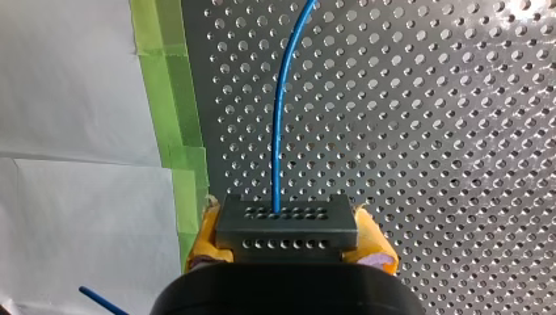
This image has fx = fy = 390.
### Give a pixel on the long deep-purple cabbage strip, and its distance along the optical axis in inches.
long deep-purple cabbage strip not visible

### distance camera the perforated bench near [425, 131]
about 14.8 in

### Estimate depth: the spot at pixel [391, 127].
about 15.1 in

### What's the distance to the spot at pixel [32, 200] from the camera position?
about 19.1 in

